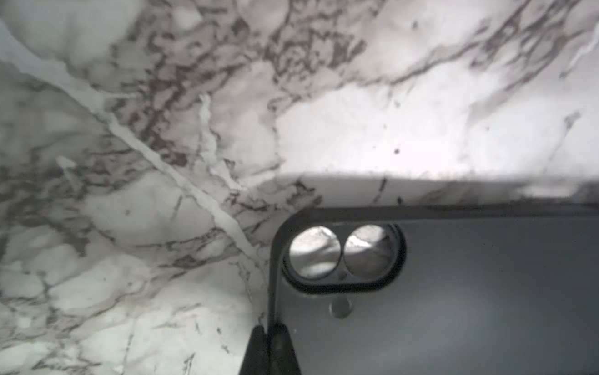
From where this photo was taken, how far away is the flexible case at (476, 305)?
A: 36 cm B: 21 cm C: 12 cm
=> C: 12 cm
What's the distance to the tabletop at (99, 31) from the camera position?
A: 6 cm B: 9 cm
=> A: 6 cm
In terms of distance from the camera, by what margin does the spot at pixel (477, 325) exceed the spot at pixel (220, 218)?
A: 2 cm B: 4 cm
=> B: 4 cm
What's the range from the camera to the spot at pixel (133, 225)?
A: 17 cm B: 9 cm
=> B: 9 cm
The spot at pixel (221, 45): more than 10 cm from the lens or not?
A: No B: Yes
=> A: No
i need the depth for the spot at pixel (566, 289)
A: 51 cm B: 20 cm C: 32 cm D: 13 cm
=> D: 13 cm
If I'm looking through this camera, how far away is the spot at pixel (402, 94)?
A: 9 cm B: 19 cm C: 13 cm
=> A: 9 cm
